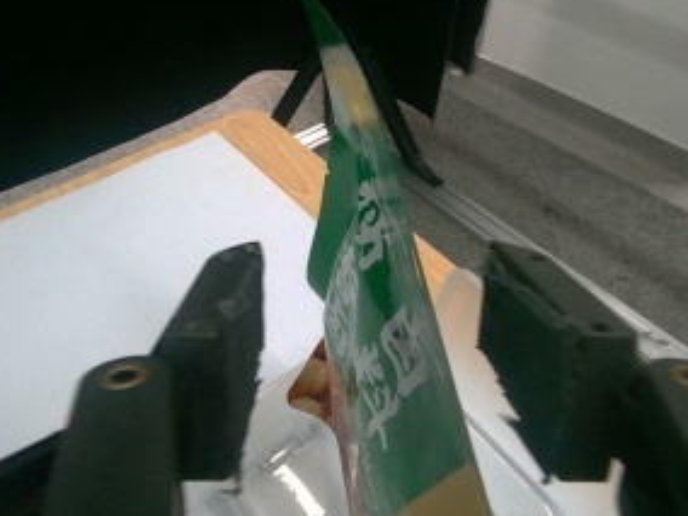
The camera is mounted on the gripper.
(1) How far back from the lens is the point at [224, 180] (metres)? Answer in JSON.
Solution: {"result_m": 0.434}
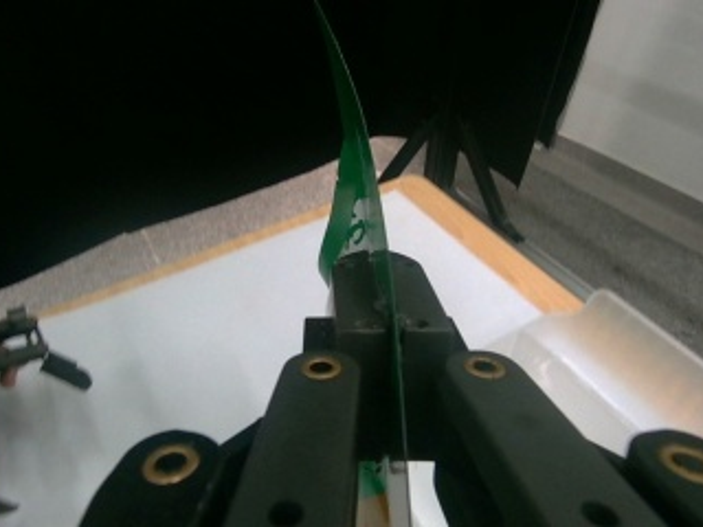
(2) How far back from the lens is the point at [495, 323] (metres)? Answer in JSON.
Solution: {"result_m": 0.479}
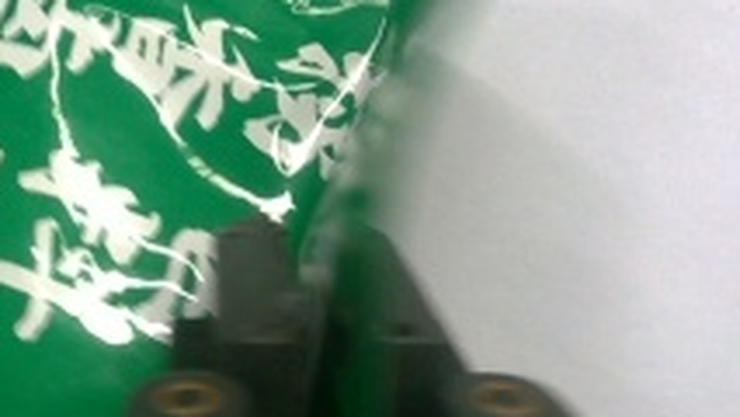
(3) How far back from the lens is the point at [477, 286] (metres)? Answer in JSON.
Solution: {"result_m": 0.130}
